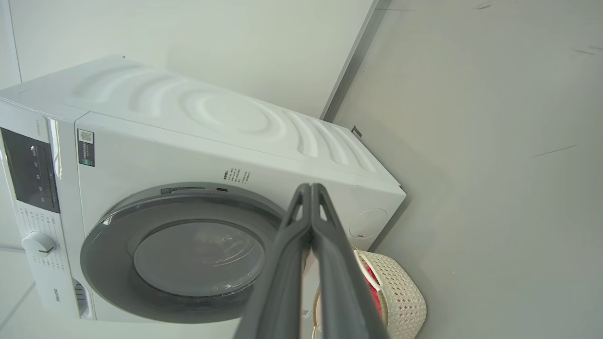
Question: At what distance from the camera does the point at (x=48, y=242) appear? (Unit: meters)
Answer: 0.421 m or so.

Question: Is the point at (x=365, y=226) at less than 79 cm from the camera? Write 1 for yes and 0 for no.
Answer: 1

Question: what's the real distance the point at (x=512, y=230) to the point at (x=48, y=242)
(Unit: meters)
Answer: 0.830 m

